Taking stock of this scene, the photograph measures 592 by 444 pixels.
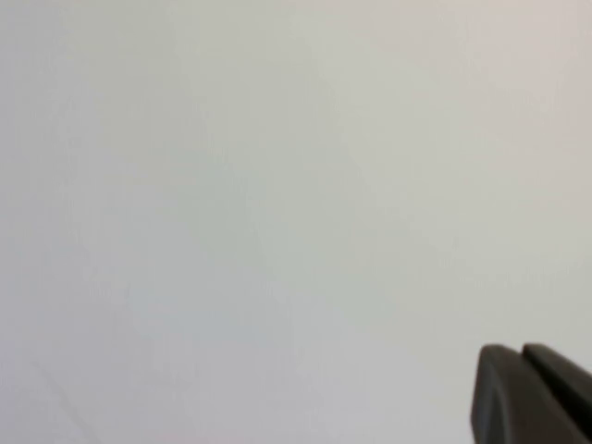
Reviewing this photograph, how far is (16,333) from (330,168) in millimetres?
245

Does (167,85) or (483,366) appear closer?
(483,366)

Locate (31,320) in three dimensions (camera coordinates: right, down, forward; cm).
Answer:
(-17.7, 6.4, 38.9)

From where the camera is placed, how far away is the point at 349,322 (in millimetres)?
382

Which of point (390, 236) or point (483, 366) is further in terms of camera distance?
point (390, 236)

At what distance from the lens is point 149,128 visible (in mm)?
371

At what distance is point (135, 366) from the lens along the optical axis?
391 mm

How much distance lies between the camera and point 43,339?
1.281ft

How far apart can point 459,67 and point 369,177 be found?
3.55 inches

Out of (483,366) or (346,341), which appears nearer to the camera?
(483,366)

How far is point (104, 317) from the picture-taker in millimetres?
388

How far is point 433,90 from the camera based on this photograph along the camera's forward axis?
36.5cm

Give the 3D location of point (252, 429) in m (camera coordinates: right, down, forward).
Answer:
(-0.025, 0.141, 0.392)

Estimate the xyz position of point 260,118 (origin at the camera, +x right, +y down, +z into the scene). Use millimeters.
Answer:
(-19, -72, 369)

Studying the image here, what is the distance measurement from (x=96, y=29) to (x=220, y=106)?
0.093 m

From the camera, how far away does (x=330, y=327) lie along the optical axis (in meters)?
0.383

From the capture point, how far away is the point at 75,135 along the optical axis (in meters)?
0.372

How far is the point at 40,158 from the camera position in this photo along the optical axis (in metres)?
0.375

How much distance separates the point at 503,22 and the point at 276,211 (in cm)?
19.0

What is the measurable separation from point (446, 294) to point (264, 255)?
0.126 metres

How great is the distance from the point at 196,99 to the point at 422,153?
15.3 cm
